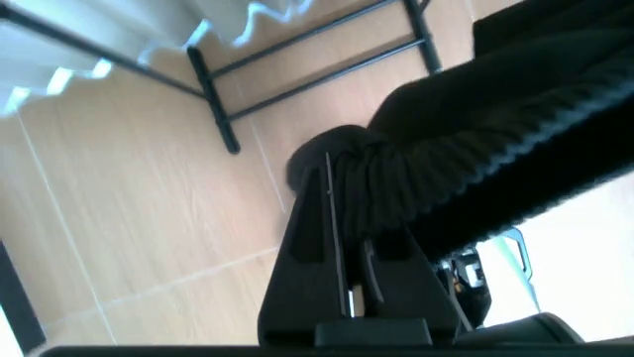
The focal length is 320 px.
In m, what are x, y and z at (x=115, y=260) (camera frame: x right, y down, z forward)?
(-0.755, 0.314, 1.220)

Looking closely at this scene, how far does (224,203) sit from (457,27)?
1.02 m

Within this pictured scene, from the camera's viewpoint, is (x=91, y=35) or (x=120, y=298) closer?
(x=91, y=35)

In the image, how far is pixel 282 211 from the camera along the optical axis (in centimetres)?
117.9

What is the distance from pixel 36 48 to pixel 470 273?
139.8 centimetres

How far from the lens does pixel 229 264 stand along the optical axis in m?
1.20

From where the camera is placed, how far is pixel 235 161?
3.854 feet

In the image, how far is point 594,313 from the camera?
112.6 cm

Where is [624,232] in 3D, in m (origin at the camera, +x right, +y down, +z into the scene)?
(1.072, 0.190, 1.106)

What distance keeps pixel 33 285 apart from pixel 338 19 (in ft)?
5.01

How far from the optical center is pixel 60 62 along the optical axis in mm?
1023

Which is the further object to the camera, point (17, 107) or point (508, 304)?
point (17, 107)

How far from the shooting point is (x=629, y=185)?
3.600 ft

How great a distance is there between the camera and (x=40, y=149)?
1224mm

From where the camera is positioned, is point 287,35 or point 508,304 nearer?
point 508,304

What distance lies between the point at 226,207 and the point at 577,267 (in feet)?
4.14

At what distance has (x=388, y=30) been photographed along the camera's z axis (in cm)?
110.6

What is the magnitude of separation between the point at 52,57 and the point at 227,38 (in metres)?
0.53

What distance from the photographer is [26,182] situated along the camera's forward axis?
1.24 metres

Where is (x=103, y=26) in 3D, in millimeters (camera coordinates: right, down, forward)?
(-603, -434, 921)

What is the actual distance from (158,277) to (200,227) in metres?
0.25
